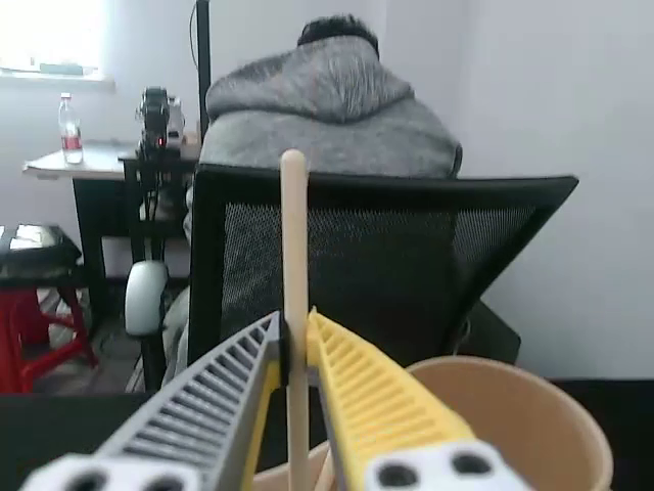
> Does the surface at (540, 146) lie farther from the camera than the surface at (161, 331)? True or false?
True.
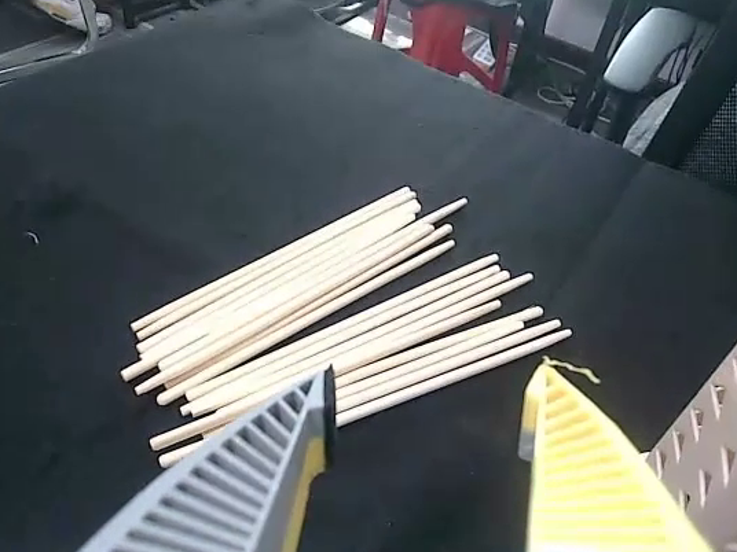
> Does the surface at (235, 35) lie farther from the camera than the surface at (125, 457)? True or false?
True.
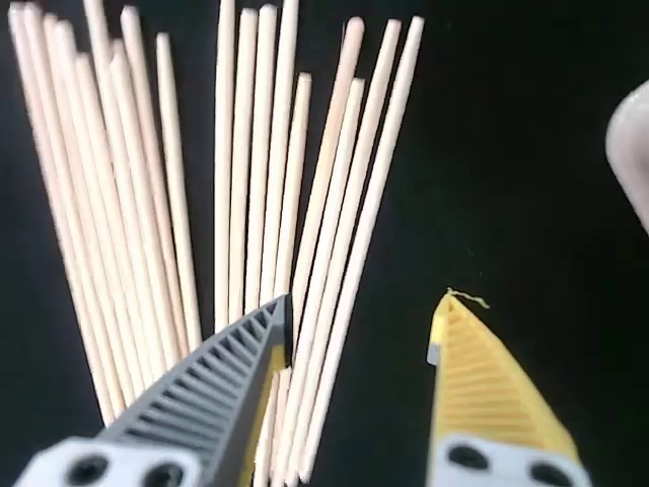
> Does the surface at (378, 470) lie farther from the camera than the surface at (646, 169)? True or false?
True.
